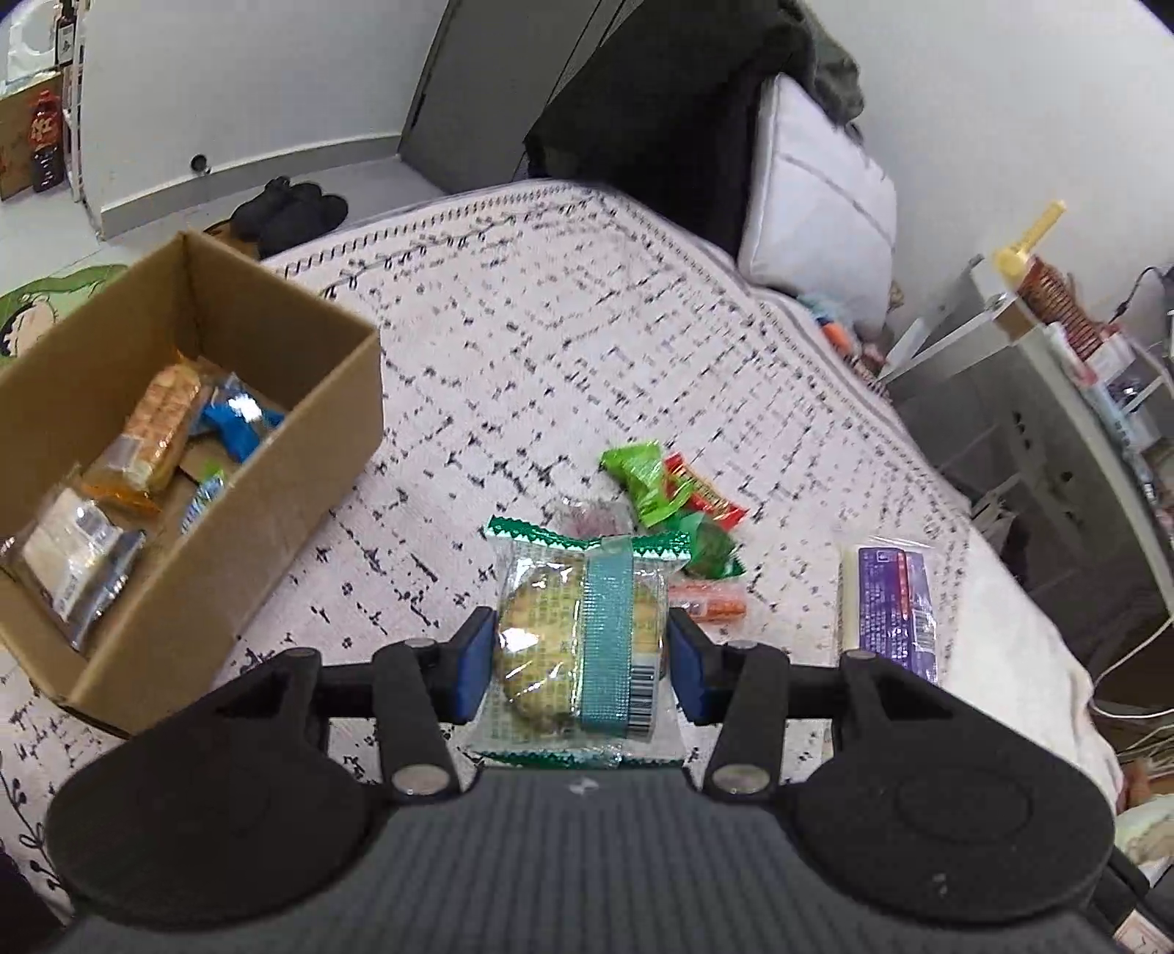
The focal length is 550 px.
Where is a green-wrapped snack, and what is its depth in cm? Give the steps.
Location: (637, 465)
Edges: (626, 445), (673, 514)
Size in pixels = √((673 - 626)² + (514 - 445)²) = 83 px
Real size ≈ 5.6 cm
Depth = focal length × real size / size in pixels = 550 × 5.6 / 83 = 37.1 cm
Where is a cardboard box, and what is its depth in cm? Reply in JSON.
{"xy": [156, 650], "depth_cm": 14.1}
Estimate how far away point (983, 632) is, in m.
0.45
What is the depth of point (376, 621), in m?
0.25
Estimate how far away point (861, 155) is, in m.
0.62
